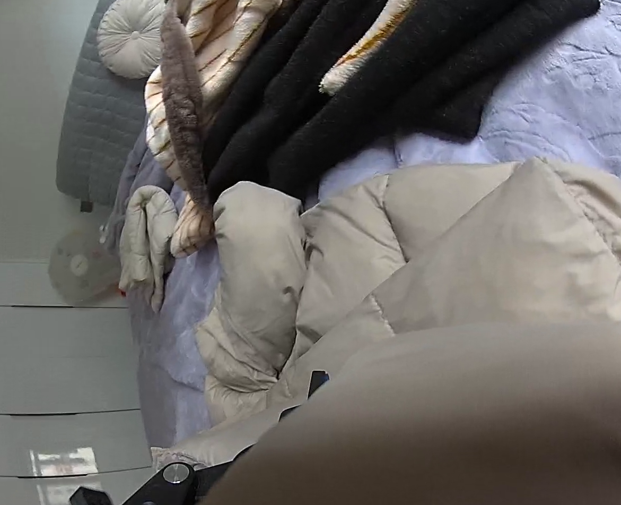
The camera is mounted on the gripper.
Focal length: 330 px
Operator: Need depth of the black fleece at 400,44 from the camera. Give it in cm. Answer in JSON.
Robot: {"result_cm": 16.3}
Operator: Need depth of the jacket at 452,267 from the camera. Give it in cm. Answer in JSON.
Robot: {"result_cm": 12.5}
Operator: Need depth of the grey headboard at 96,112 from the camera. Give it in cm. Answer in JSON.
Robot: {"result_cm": 112.8}
